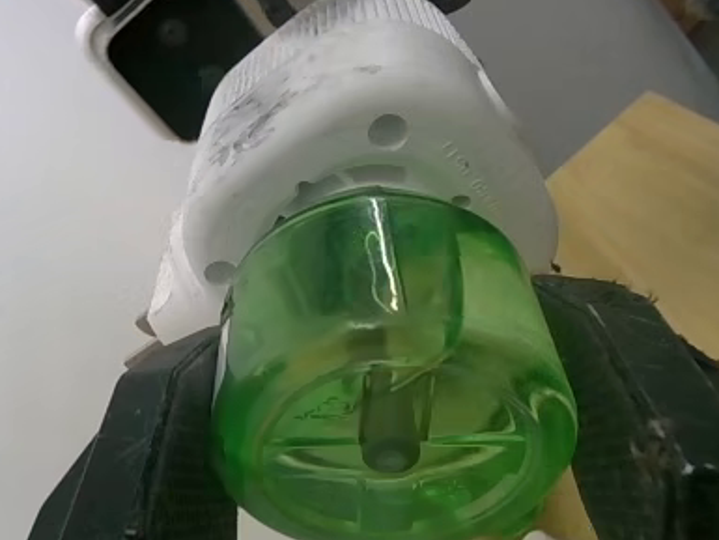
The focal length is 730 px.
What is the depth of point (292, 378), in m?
0.077
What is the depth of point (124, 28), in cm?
19.4
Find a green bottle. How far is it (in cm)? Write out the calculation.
Pixel: (394, 415)
Opposite edges: (219, 371), (563, 371)
Size in the image = 563 - 219 = 344 px
Physical size: about 3.7 cm
Distance = focal length * physical size / size in the image = 730 * 3.7 / 344 = 7.9 cm
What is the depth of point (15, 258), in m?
0.428
